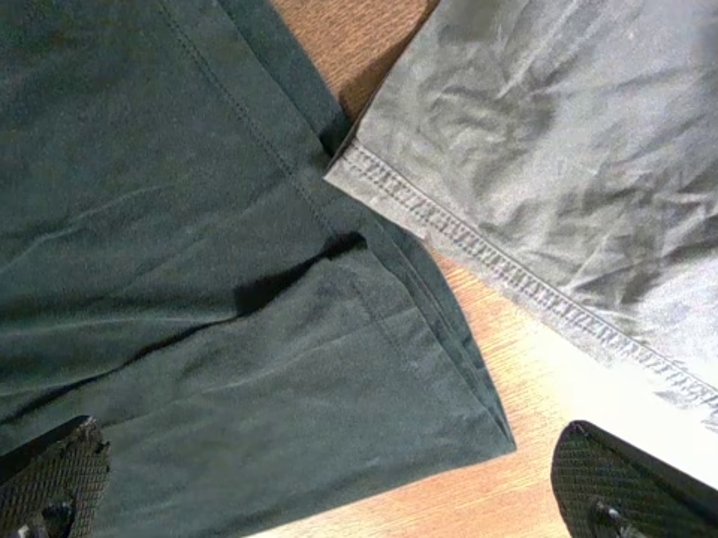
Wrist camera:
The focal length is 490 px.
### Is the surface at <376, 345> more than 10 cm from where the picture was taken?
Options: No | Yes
Yes

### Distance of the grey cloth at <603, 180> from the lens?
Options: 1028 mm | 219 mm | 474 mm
219 mm

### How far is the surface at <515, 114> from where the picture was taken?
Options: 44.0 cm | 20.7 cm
20.7 cm

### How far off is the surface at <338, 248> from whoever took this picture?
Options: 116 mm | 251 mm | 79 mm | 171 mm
251 mm

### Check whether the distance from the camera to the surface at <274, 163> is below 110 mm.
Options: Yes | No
No

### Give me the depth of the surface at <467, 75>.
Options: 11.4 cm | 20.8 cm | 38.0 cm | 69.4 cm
20.8 cm

